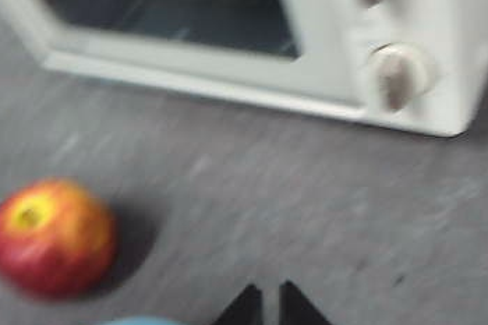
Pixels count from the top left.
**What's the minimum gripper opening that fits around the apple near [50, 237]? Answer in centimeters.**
Approximately 7.6 centimeters.

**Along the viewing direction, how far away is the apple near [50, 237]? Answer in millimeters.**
Approximately 365 millimeters.

